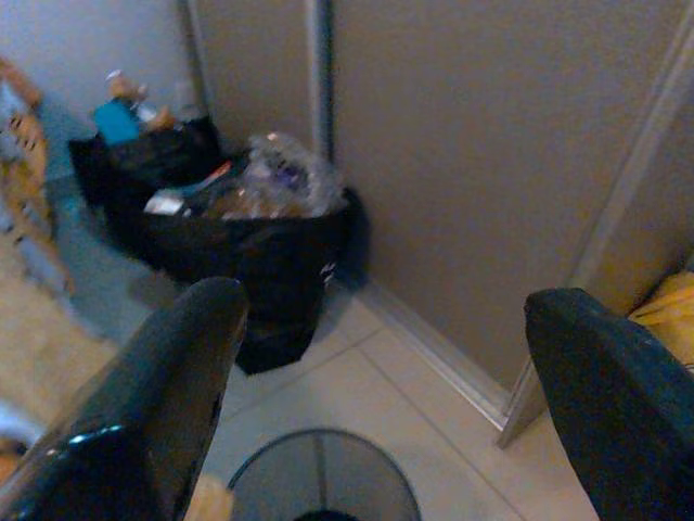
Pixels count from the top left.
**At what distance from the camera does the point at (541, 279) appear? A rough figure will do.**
About 67 cm.

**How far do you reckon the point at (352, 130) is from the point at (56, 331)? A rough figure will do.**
65 cm or so.

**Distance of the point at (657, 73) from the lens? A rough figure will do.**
Roughly 44 cm.

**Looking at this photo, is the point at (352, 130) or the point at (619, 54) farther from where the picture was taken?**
The point at (352, 130) is further away.

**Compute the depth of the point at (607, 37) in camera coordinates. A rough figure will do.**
The camera is 46 cm from the point at (607, 37).

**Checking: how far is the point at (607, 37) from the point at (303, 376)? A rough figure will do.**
It comes to 76 cm.

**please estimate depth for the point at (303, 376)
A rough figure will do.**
Approximately 93 cm.

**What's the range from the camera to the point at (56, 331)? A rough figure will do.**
Maybe 42 cm.

